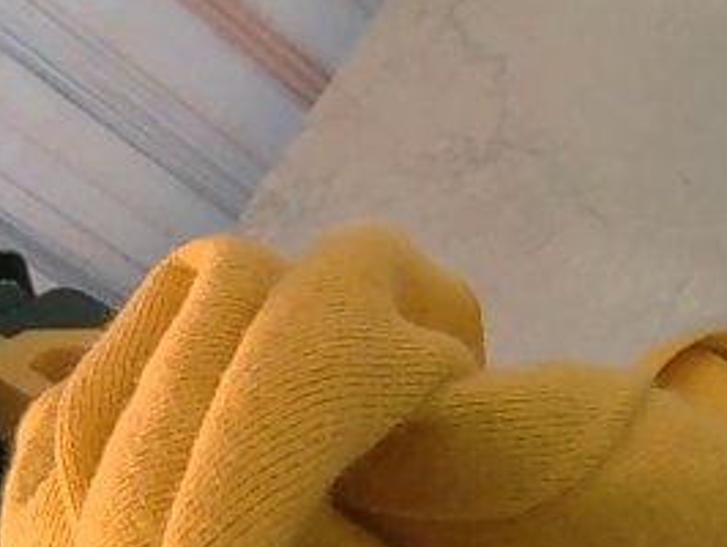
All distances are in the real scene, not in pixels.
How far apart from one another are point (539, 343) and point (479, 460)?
431 millimetres

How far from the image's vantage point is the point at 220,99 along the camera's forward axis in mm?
812

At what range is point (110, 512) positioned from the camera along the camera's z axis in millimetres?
70

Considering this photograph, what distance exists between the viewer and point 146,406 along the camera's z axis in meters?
0.074

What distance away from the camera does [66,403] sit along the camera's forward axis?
82 mm

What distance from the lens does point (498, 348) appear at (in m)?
0.529

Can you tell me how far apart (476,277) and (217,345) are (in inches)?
19.37

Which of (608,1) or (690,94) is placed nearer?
(690,94)

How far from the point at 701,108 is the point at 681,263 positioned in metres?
0.085

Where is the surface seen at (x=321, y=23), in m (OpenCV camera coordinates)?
(-0.034, -0.194, 0.839)

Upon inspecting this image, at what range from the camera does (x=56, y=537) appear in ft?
0.246

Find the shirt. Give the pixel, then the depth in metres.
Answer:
[225, 419], 0.070 metres

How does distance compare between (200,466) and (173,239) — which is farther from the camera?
(173,239)

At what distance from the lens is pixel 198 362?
0.247ft

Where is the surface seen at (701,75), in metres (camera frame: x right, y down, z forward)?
(0.154, -0.093, 0.534)

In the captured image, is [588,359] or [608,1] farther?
[608,1]

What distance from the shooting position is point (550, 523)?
92 mm

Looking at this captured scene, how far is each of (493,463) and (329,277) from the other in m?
0.020
